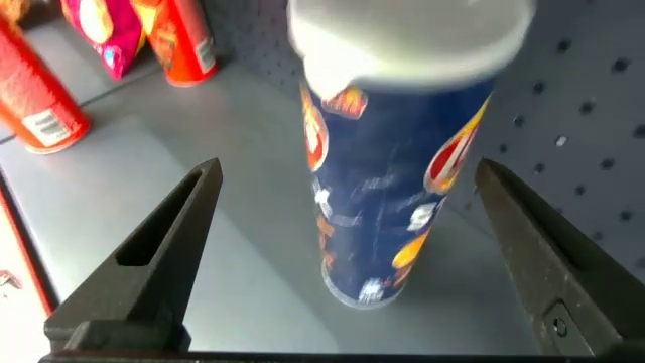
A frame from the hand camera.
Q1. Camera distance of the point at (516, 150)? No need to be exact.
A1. roughly 23 cm

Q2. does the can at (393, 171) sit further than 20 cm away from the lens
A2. no

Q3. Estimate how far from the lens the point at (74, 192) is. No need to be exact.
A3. roughly 32 cm

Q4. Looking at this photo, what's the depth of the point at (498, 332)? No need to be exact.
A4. roughly 24 cm

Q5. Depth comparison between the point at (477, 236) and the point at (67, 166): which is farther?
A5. the point at (67, 166)

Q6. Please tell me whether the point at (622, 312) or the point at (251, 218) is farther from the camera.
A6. the point at (251, 218)

